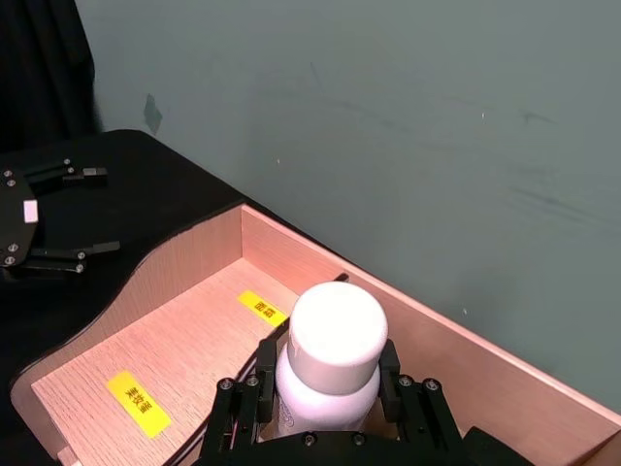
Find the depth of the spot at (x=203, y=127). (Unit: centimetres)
60.6 cm

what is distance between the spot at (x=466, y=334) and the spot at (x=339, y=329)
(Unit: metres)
0.124 m

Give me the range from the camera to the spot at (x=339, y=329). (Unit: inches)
5.1 in

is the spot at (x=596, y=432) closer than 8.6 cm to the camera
nope

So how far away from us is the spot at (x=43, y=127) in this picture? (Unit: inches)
31.9 in

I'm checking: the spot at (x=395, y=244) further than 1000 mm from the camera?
nope

